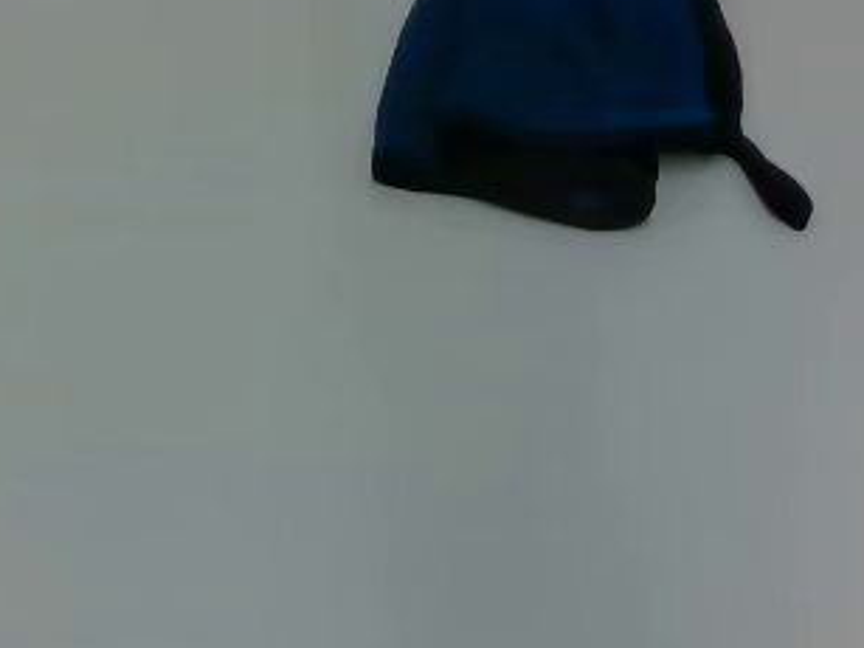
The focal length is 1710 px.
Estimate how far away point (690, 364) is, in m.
0.560
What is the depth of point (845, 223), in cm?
58.8
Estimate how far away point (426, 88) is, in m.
0.600
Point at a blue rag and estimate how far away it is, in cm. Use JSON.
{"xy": [564, 57], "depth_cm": 61.3}
